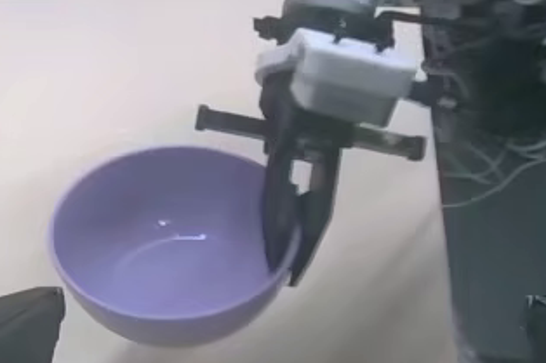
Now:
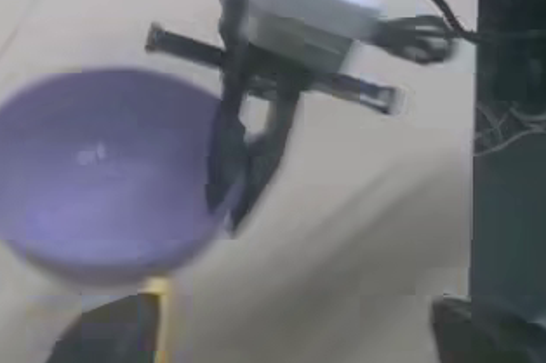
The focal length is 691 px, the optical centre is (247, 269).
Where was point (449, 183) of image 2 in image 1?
[418, 253]
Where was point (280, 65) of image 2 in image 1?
moved
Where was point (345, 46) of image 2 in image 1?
moved
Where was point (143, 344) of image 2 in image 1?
on the gripper
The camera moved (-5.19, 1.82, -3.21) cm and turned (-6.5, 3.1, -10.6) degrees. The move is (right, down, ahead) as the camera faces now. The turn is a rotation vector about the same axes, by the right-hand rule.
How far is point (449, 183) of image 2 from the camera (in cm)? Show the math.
In image 1: (418, 253)
Lens distortion: small
Without the rotation = (418, 253) rotated by (6.5, -3.1, 10.6) degrees = (387, 203)
Disparity in x = 387 - 449 = -62 px
Pixels from centre = 387 - 247 = 140 px
Depth = (focal length × move right - pixels from centre × move ahead) / disparity = (691 × (-5.19) - 140 × (-3.21)) / (-62) = (-3586.29 - (-449.4)) / (-62) = -3136.89 / (-62) = 50.6 cm
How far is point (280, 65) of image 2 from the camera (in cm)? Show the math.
In image 1: it moved, so can't triangulate
Estimated depth ≈ 28.8 cm
